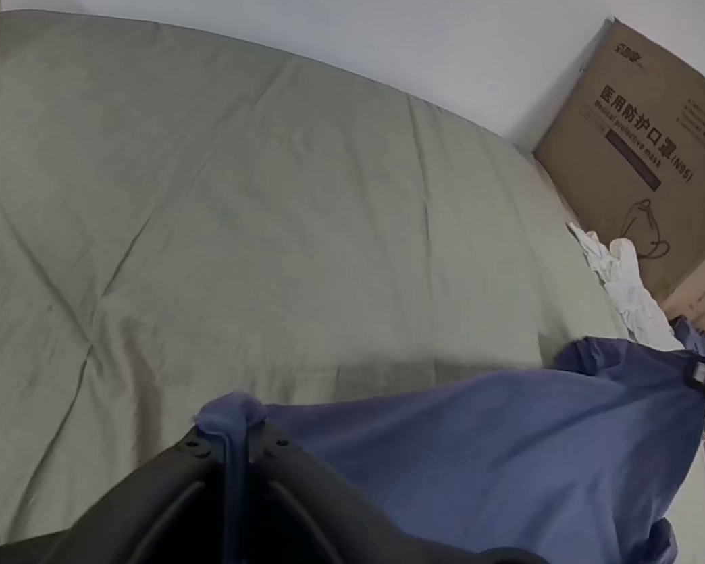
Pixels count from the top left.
Camera distance of the spot at column 85, row 17 (cm)? No need to be exact.
54 centimeters
Camera distance of the spot at column 146, row 456 (cm)? No need to be exact.
19 centimeters
Camera distance of the spot at column 181, row 497 (cm)? No need to be exact.
7 centimeters
Camera distance of the spot at column 502, row 327 (cm)? No need to be exact.
43 centimeters
Camera distance of the spot at column 310, row 469 (cm)? No need to be exact.
8 centimeters
Camera distance of the spot at column 132, row 199 (cm)? No need to be exact.
30 centimeters
Depth to the spot at column 423, row 371, please. Use cm. No need to be exact.
34 centimeters
